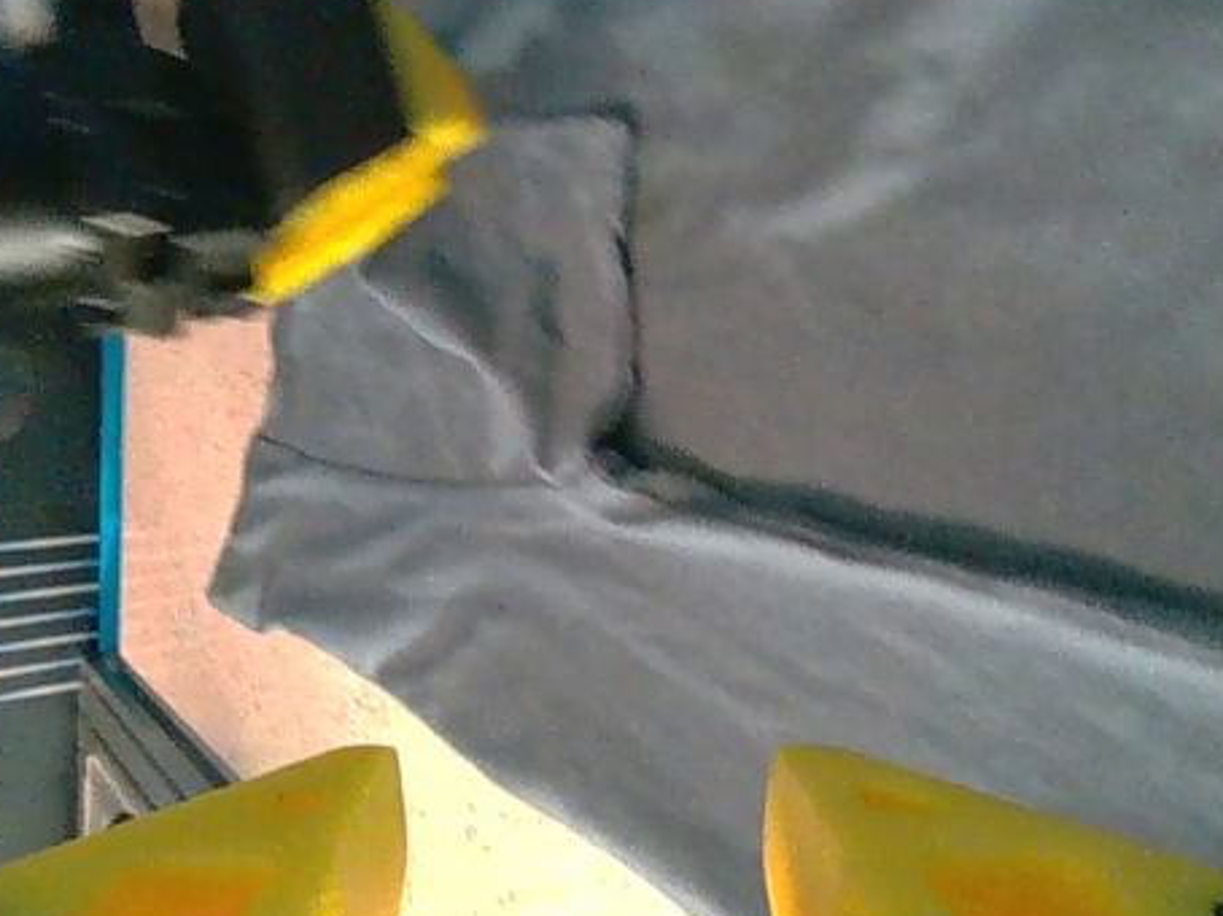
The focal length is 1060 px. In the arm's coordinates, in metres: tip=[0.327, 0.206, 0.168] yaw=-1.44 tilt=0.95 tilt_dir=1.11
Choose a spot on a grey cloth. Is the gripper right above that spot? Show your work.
Grey cloth: pixel (895, 359)
Spot straight below the gripper: (1219, 590)
Error right in the picture: about -0.067 m
Error up in the picture: about 0.047 m
Picture right, in the arm's axes = (cos(yaw), sin(yaw)) = (cos(-1.44), sin(-1.44)) = (0.130, -0.991)
Picture up, in the arm's axes = (-sin(yaw), cos(yaw)) = (0.991, 0.130)
Move = error right * picture right + error up * picture up = -0.067 * (0.130, -0.991) + 0.047 * (0.991, 0.130) = (0.038, 0.073) m
Goal = tip + move = (0.327, 0.206) + (0.038, 0.073) = (0.365, 0.279) m
Distance to move = sqrt(0.038^2 + 0.073^2) = 0.082 m
Lined up (within 0.02 m)? 0.082 >= 0.02, so no
